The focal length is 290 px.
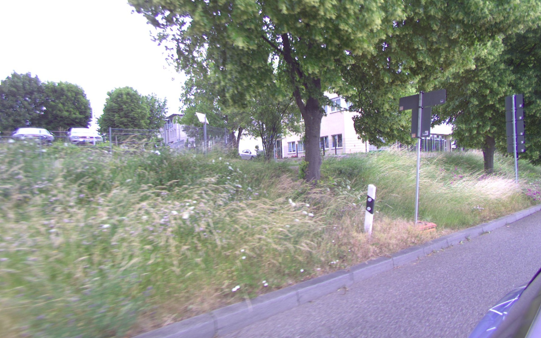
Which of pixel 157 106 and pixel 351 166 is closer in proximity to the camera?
pixel 351 166

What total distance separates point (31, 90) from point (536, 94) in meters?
57.7

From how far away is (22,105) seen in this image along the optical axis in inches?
1672

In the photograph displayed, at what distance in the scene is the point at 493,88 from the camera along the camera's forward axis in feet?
44.1

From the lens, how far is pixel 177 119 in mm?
20964

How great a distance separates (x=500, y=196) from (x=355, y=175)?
4.42 m

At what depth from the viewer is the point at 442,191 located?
29.3ft

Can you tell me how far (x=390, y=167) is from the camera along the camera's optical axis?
12522mm

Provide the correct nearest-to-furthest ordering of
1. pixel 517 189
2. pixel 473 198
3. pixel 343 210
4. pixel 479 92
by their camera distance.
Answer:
pixel 343 210, pixel 473 198, pixel 517 189, pixel 479 92

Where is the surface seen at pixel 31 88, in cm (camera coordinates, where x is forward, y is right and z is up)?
(4319, -3624, 1172)

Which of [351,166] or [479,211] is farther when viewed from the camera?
[351,166]

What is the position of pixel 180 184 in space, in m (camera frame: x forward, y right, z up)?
(7.02, -2.21, -0.38)

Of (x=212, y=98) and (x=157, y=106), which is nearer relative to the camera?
(x=212, y=98)

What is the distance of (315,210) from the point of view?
273 inches

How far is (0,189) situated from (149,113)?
157 feet

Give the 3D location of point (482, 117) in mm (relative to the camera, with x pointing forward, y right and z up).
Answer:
(14049, 10298, 2395)

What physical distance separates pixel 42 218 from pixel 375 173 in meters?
10.3

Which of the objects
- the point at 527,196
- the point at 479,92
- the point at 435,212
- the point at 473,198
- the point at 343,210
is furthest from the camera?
the point at 479,92

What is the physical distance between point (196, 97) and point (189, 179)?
1.72 m

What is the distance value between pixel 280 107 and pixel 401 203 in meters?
8.75

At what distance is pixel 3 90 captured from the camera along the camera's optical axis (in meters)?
41.2

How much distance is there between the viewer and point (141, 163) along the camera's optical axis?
273 inches

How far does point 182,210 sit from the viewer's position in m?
5.57
